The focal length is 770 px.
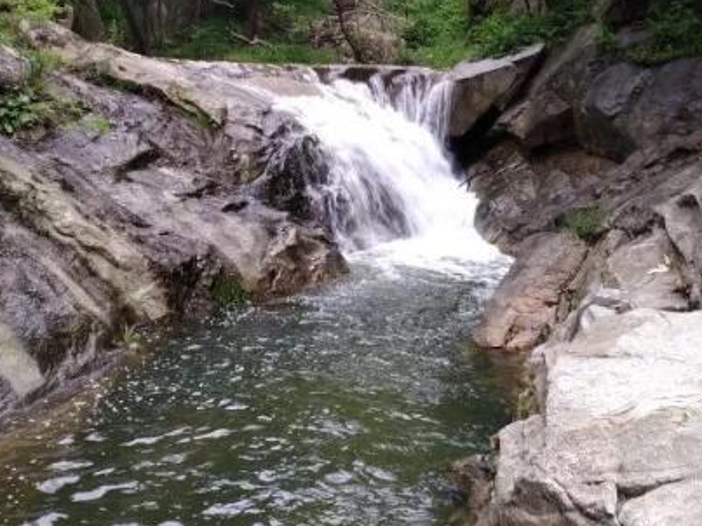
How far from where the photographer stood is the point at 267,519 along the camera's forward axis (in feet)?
16.0

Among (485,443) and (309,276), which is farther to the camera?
(309,276)

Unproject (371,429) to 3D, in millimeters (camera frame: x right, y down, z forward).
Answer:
(164, 1312, 6081)

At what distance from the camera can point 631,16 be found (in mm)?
12948

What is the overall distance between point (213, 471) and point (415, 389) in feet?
7.04

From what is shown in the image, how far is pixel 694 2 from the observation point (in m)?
12.0

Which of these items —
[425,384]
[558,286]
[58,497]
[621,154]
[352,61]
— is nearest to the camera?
[58,497]

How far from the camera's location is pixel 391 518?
490cm

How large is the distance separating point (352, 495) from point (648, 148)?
8004mm

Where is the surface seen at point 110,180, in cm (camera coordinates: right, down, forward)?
(-295, -102, 946)

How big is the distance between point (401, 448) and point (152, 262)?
398cm

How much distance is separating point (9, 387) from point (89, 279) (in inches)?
69.1

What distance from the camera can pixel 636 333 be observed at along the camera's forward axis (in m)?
4.78

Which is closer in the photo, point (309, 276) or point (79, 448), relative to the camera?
point (79, 448)

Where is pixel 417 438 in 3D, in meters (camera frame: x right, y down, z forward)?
(0.51, 1.36, 5.99)

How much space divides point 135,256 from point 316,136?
4.79m

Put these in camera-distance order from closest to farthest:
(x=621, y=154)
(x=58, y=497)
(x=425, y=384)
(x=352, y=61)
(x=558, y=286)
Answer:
(x=58, y=497) < (x=425, y=384) < (x=558, y=286) < (x=621, y=154) < (x=352, y=61)

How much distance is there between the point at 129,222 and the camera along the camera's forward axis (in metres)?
8.86

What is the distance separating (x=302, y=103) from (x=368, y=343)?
7.02 meters

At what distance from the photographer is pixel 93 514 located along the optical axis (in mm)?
4872

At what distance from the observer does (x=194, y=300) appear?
8768 millimetres

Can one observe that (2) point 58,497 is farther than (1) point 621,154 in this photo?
No

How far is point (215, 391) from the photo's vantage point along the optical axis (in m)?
6.75
